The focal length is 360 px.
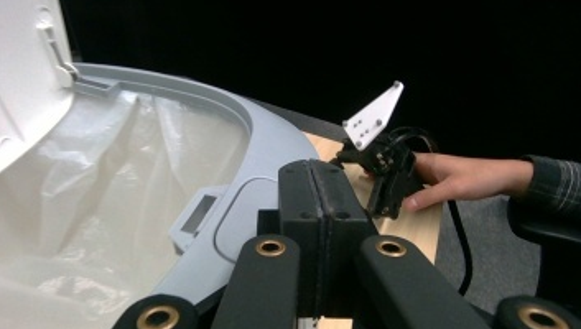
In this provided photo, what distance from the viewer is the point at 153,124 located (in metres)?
0.216

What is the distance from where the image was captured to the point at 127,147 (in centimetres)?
22.7

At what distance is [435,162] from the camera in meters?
0.461

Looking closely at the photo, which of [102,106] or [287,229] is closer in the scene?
[287,229]

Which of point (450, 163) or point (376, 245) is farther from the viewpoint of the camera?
point (450, 163)

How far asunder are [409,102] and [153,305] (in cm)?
61.3

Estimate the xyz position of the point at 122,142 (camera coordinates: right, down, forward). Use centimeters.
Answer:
(-10.8, -1.4, 22.5)

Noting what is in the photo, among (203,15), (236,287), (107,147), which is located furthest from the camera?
(203,15)

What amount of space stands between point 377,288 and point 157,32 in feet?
2.404

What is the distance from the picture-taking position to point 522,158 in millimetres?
463

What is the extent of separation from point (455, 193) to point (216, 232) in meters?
0.413

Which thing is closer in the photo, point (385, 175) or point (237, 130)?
point (237, 130)

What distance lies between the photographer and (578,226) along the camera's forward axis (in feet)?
1.456

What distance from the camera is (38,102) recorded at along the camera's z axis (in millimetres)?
191

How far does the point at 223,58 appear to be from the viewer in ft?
2.224

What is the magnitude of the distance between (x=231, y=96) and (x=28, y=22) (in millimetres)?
111

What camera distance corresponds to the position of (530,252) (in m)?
1.368

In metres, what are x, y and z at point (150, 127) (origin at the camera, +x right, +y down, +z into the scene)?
(-0.086, -0.023, 0.217)

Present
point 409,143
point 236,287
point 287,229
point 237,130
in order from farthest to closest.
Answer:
point 409,143
point 237,130
point 287,229
point 236,287

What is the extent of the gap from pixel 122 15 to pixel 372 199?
596 mm

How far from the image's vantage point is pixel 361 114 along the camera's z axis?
1.414 ft

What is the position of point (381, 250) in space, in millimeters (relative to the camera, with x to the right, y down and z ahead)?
(18, 17, 73)

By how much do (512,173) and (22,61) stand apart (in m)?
0.490
